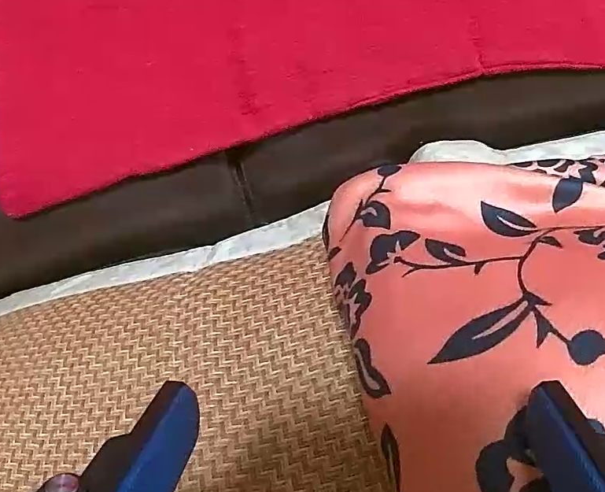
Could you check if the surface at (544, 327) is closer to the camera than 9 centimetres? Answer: no
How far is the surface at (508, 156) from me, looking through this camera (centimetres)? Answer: 36.5 centimetres
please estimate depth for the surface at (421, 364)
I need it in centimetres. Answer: 15.7 centimetres
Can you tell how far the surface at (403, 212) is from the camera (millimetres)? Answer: 237 millimetres
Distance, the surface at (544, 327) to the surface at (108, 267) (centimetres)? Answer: 38.5 centimetres
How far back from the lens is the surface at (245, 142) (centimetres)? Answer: 40.4 centimetres
